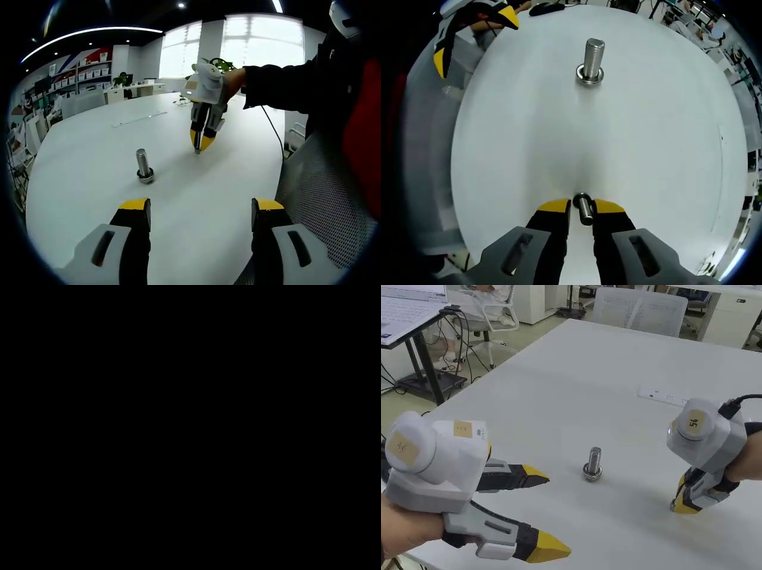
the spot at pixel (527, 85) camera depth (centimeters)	15.6
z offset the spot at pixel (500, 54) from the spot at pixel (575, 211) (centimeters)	4.1
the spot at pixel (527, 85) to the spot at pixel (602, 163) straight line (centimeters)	14.6
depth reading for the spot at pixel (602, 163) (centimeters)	14.0
